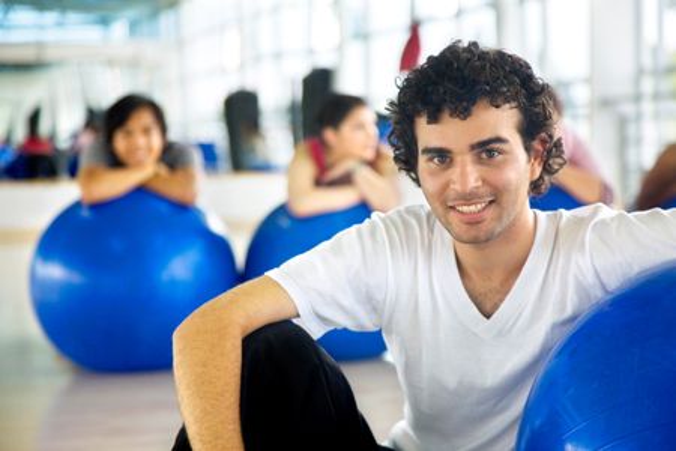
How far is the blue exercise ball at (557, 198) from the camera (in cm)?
317.6
